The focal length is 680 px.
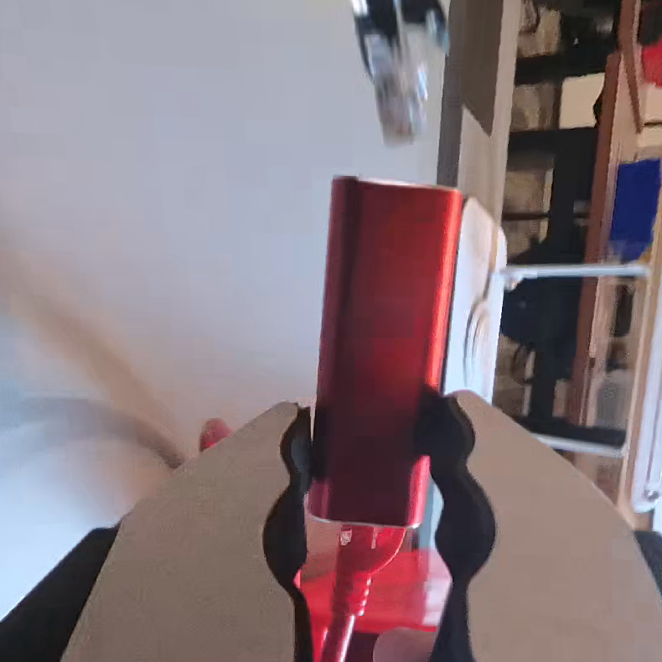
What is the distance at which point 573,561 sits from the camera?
0.082 m

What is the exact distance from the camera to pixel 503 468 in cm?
10.2

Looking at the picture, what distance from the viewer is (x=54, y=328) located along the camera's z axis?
0.193m

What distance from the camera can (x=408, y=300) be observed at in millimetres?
124

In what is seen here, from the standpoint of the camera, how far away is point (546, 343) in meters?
1.745

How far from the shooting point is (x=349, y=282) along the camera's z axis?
0.124m

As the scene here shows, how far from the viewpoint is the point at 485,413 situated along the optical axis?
11.7 cm

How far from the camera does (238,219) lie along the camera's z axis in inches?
10.65

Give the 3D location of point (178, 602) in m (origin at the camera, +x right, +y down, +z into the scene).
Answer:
(-0.018, 0.034, 0.079)

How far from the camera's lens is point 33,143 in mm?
190
